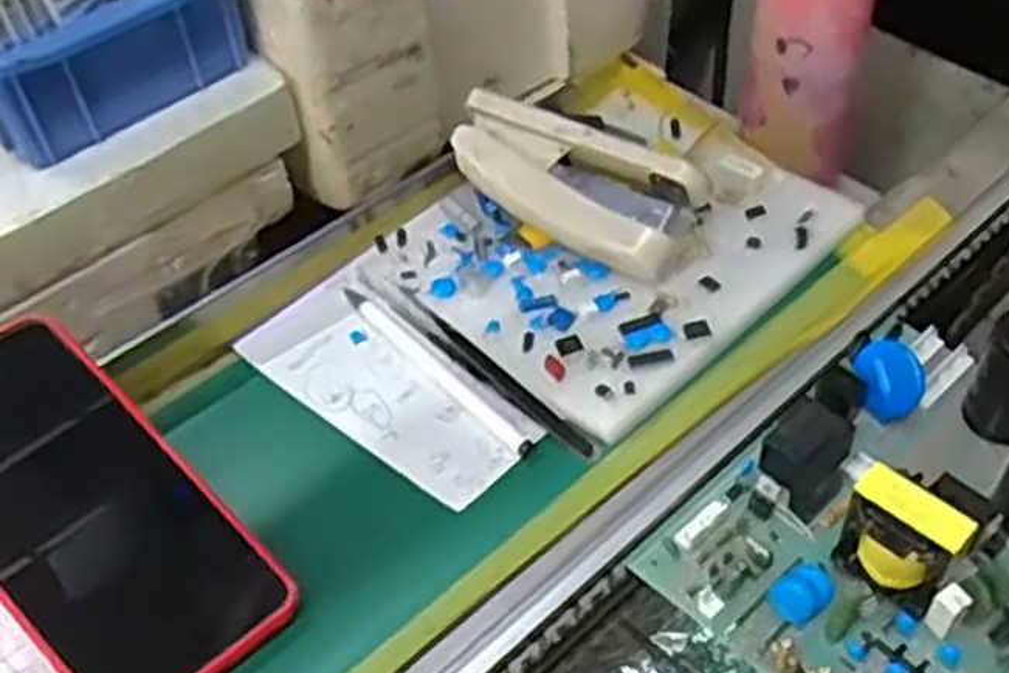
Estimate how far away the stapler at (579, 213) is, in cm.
50.0
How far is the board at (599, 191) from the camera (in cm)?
51.5
